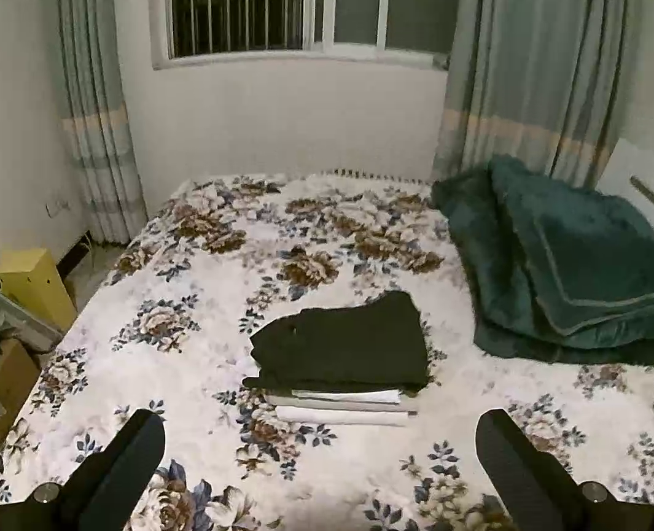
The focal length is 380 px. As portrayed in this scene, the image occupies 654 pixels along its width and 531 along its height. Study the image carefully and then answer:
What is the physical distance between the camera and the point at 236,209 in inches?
52.62

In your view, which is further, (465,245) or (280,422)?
(465,245)

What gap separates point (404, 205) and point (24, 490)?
1.489 m

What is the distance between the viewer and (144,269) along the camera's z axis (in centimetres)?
109.3

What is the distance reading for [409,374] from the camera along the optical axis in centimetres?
61.4

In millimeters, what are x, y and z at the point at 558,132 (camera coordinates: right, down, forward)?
(1112, -669, 1475)

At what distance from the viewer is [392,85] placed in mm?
1544

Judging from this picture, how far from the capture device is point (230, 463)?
594mm

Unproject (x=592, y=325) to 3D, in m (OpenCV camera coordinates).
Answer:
(0.654, 0.128, 0.739)

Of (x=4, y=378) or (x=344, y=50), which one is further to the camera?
(x=344, y=50)

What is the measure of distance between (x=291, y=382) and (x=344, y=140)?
4.469 feet

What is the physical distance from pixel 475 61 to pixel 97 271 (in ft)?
7.349

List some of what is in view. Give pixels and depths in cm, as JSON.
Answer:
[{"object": "bed", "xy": [317, 530], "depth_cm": 50.2}]

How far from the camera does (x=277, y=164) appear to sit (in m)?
1.795

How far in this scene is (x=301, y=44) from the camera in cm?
164.2

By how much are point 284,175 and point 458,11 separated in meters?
1.103

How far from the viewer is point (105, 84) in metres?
1.437

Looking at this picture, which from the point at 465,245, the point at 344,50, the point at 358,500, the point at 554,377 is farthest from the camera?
the point at 344,50
